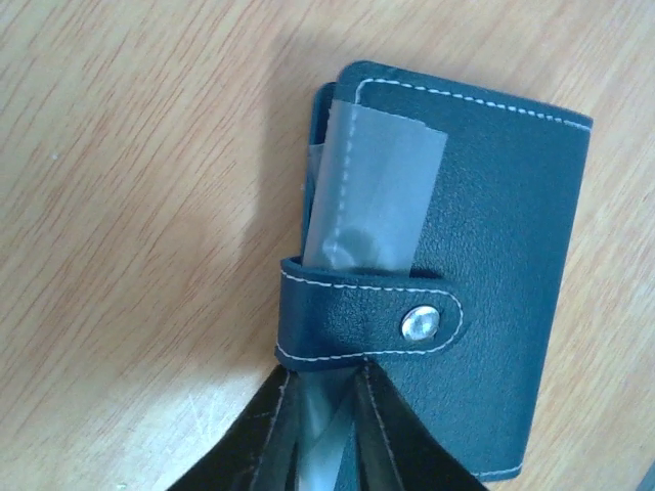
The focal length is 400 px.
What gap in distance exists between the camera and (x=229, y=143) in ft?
0.292

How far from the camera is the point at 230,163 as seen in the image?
9.0cm

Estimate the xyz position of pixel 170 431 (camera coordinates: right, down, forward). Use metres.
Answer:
(-0.037, 0.046, 0.097)

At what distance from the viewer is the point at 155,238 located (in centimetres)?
8.7

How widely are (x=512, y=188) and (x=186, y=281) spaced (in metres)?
0.081

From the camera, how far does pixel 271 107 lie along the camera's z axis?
3.57 inches

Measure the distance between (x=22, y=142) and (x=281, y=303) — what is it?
0.191 ft

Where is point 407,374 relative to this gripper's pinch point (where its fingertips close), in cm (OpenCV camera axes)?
(2.0, -0.2, 0.2)

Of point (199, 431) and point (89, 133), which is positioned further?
point (199, 431)

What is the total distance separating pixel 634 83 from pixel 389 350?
125 mm

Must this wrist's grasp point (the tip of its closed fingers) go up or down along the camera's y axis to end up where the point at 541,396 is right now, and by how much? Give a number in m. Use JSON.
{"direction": "down", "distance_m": 0.024}

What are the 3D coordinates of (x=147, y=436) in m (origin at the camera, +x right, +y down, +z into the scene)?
(-0.042, 0.046, 0.095)

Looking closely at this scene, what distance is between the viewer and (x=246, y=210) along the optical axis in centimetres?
9.3

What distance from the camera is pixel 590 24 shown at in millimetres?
120

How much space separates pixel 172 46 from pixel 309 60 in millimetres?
29

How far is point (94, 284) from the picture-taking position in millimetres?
84

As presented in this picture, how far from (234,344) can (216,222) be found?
3.1cm

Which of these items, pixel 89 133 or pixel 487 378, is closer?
pixel 89 133

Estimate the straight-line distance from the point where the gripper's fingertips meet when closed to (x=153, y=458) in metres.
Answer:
0.046

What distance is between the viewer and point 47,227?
0.079 m

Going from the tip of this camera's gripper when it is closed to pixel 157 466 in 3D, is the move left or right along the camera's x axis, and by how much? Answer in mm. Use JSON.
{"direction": "left", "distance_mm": 42}

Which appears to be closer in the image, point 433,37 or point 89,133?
point 89,133

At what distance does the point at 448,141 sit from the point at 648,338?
0.149 m

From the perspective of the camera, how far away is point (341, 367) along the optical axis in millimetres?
86

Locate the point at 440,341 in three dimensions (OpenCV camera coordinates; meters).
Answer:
(0.028, 0.023, 0.095)
